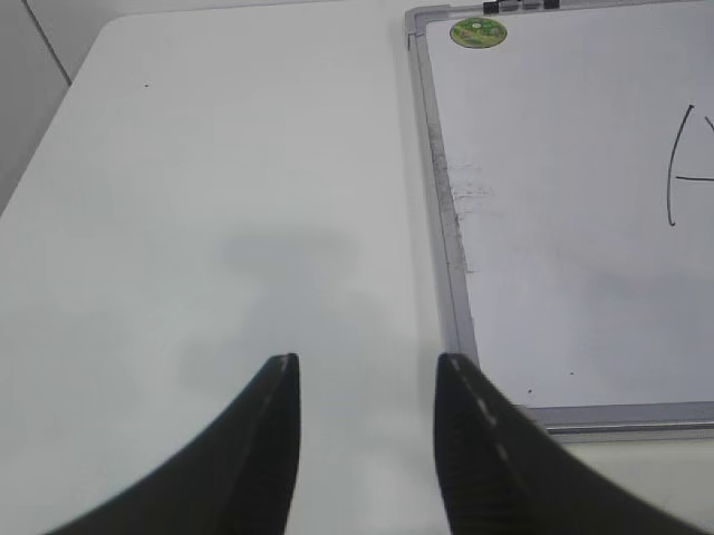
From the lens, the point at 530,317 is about 35 centimeters away.
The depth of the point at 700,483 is 28 centimeters.
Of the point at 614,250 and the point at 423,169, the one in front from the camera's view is the point at 614,250.
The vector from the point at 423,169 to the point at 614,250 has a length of 15 centimeters.
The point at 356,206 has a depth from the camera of 42 centimeters.
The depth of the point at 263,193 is 44 centimeters.
